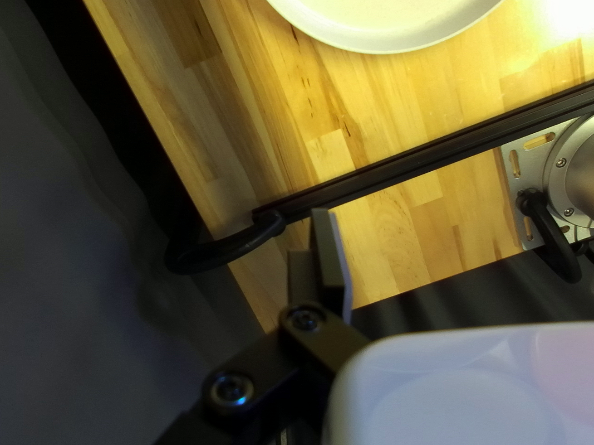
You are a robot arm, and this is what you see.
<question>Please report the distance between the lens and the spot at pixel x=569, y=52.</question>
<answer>About 42.4 centimeters.</answer>
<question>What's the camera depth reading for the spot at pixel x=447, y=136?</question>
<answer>Depth: 44.9 centimeters.</answer>
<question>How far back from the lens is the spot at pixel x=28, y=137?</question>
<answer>The depth is 41.2 centimeters.</answer>
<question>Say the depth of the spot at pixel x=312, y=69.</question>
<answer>41.2 centimeters.</answer>
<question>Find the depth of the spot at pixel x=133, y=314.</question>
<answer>I'd say 44.5 centimeters.</answer>
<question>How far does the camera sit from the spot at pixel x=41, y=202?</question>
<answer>That's 39.7 centimeters.</answer>
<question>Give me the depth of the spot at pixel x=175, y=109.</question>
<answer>About 41.8 centimeters.</answer>
